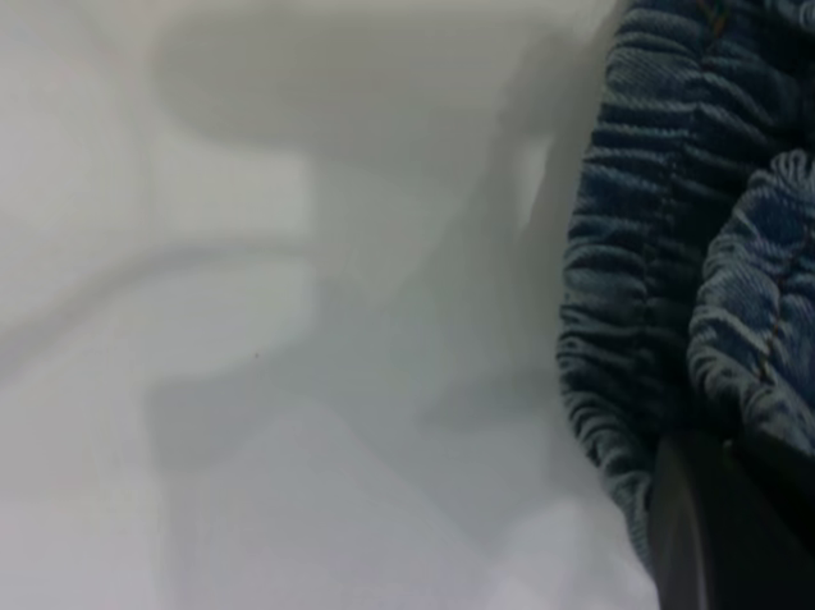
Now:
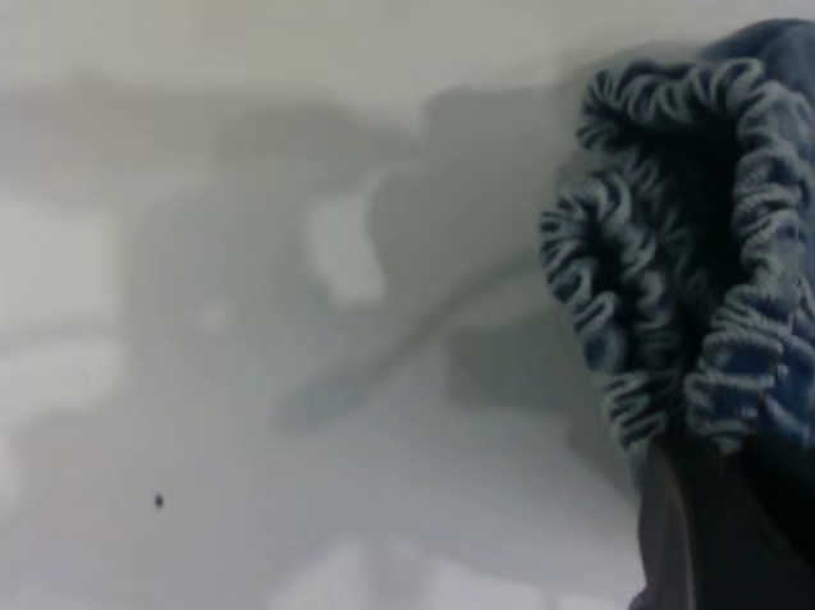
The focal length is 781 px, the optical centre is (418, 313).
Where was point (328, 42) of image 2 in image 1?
out of view
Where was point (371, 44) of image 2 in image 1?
out of view
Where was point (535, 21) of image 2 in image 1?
out of view
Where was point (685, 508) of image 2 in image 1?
on the gripper
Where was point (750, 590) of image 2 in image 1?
on the gripper
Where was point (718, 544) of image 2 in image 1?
on the gripper
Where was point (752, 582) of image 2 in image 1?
on the gripper
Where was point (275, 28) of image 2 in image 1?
out of view
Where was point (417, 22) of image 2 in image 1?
out of view
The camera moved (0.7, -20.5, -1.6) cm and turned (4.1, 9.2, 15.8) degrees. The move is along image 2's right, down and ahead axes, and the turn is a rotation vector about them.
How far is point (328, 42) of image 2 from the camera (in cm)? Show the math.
Same point in image 1: out of view, so can't triangulate
Depth by eye ≈ 29.8 cm
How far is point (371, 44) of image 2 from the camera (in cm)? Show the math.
Same point in image 1: out of view, so can't triangulate
Depth by eye ≈ 29.9 cm
